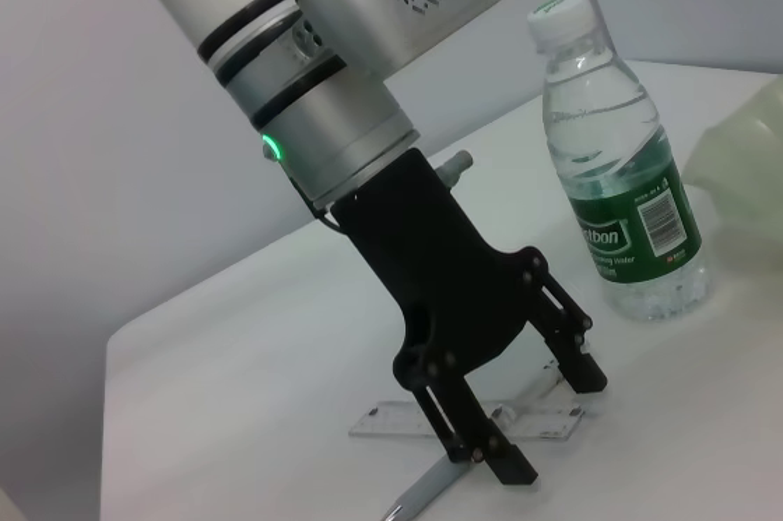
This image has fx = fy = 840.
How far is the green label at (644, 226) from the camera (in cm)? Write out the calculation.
Real span ≈ 5.6 cm
Edge pixels: (589, 247), (690, 210)
Span in the image = sqrt((690 - 589)^2 + (247 - 210)^2) = 108 px
Distance from the camera = focal length * real span / span in the image = 840 * 5.6 / 108 = 43.6 cm
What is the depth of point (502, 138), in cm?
84.1
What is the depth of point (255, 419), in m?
0.551
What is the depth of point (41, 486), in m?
0.837
